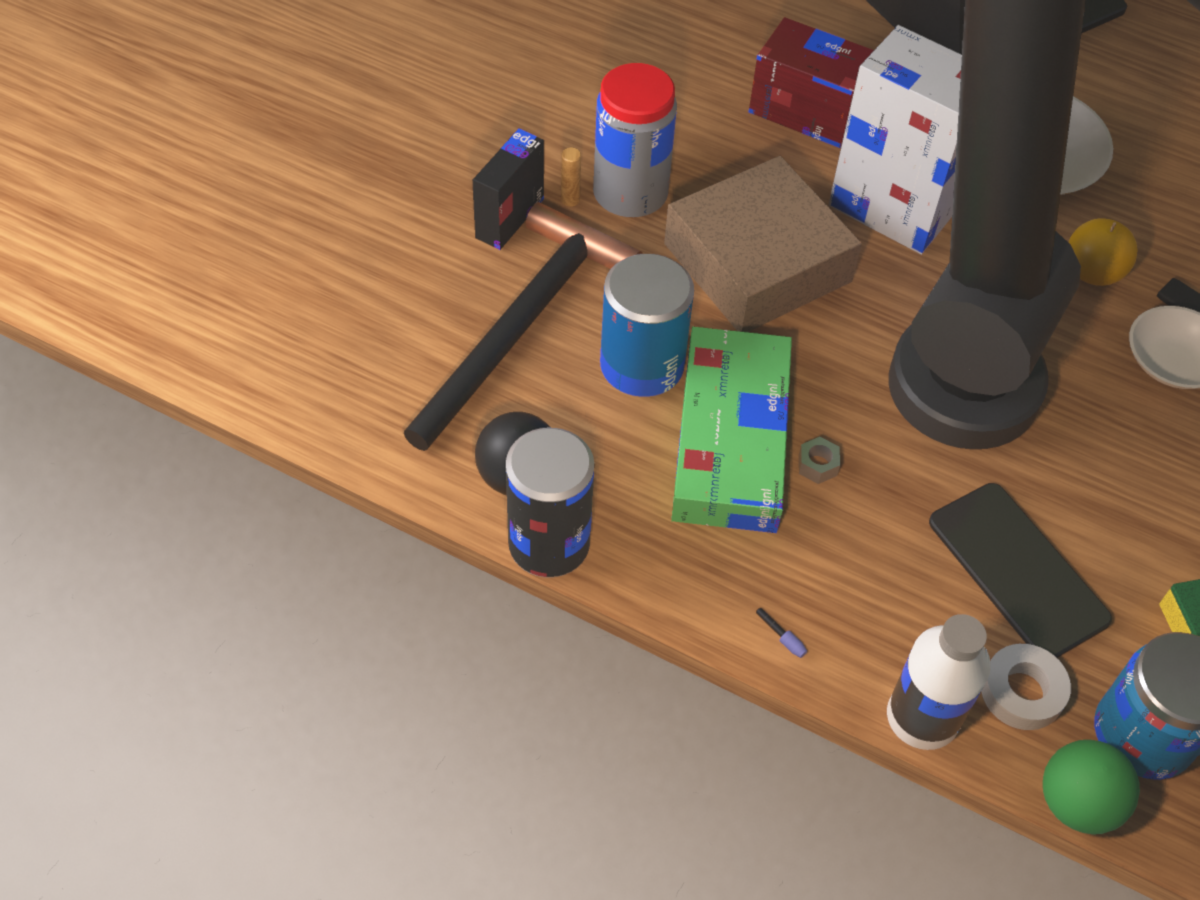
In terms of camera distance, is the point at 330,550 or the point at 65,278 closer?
the point at 65,278

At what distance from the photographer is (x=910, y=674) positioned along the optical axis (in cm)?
109.1

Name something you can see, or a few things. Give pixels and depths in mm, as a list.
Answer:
- box (807, 80): 1455 mm
- can (645, 324): 1234 mm

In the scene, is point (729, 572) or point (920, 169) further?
point (920, 169)

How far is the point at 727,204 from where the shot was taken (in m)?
1.379

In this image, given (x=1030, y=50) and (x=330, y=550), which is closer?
(x=1030, y=50)

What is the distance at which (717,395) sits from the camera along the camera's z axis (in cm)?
127.9

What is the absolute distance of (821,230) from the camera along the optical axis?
136.5 cm

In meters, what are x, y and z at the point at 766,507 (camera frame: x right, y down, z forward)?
(0.133, 0.046, 1.218)

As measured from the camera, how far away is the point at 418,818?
5.767 ft

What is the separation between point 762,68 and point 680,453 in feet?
1.456

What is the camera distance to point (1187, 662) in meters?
1.082

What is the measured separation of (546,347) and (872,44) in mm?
525

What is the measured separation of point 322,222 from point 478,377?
247 mm

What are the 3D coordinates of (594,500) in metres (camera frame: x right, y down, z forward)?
(-0.005, 0.042, 1.261)

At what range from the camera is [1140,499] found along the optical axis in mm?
1279

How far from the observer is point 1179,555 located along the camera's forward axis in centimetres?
125.0

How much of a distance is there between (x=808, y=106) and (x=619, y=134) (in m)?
0.233
